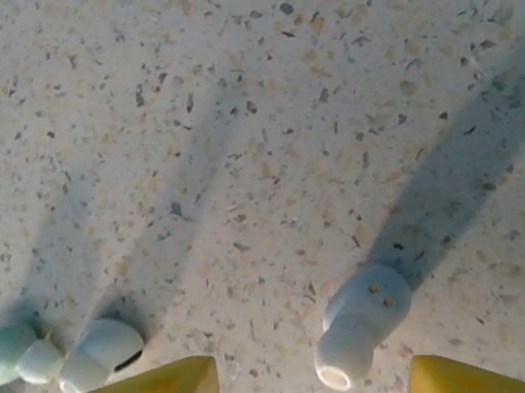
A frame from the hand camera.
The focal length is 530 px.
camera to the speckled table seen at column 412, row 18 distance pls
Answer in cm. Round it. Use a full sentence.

The camera sees the speckled table seen at column 412, row 18 at a depth of 11 cm.

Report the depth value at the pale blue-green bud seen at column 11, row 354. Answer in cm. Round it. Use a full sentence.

The camera is separated from the pale blue-green bud seen at column 11, row 354 by 16 cm.

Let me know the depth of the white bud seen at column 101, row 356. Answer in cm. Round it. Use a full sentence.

The camera is separated from the white bud seen at column 101, row 356 by 14 cm.

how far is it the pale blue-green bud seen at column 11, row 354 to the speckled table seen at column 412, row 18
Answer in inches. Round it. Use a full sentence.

distance from the pale blue-green bud seen at column 11, row 354 to the speckled table seen at column 412, row 18 is roughly 6 in

